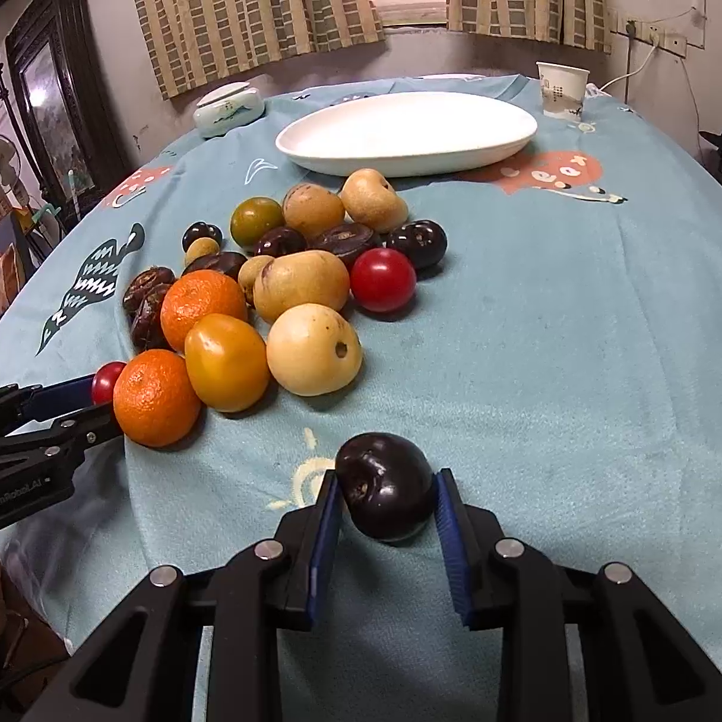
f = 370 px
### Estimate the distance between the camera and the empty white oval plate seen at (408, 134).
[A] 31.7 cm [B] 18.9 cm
A

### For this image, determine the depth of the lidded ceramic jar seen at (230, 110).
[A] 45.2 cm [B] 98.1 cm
A

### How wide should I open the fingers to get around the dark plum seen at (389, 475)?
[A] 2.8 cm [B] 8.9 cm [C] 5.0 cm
A

